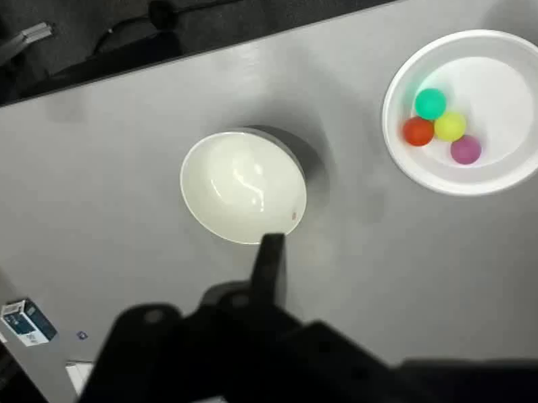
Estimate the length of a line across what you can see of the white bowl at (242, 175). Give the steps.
Actual span ~ 16.9 cm
Edge pixels: (186, 205), (300, 167)
Span in the image = sqrt((300 - 186)**2 + (205 - 167)**2) = 120 px
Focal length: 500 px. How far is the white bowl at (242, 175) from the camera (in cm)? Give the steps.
Distance from the camera = focal length * actual span / span in the image = 500 * 16.9 / 120 = 70.4 cm
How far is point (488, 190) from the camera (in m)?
0.671
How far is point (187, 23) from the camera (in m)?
1.415
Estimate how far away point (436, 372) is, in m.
0.096
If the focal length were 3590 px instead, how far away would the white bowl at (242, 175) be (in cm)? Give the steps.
Distance from the camera = focal length * actual span / span in the image = 3590 * 16.9 / 120 = 505.6 cm
